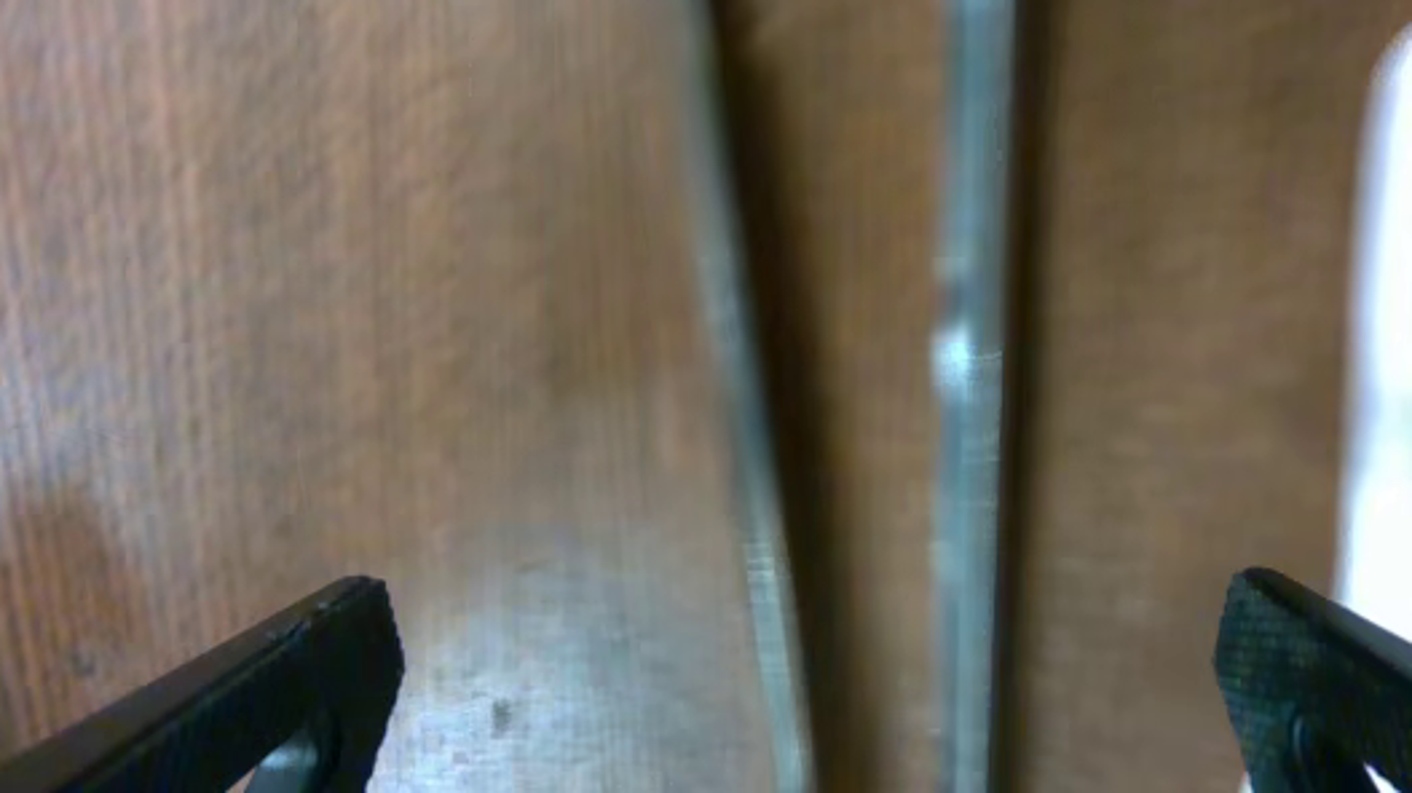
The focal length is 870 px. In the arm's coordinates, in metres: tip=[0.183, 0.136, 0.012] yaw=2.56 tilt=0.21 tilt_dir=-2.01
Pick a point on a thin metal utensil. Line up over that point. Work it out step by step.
Thin metal utensil: pixel (724, 293)
Where the gripper would land: (813, 509)
Error right in the image ≈ -0.012 m
Error up in the image ≈ 0.031 m
Image right, in the arm's axes = (cos(yaw), sin(yaw)) = (cos(2.56), sin(2.56)) = (-0.836, 0.549)
Image up, in the arm's axes = (-sin(yaw), cos(yaw)) = (-0.549, -0.836)
Move = error right · image right + error up · image up = -0.012 · (-0.836, 0.549) + 0.031 · (-0.549, -0.836) = (-0.007, -0.033) m
Target = tip + move = (0.183, 0.136) + (-0.007, -0.033) = (0.176, 0.103) m
Distance to move = √((-0.007)² + (-0.033)²) = 0.034 m
Lined up before the move (within 0.02 m)? 0.034 ≥ 0.02, so no
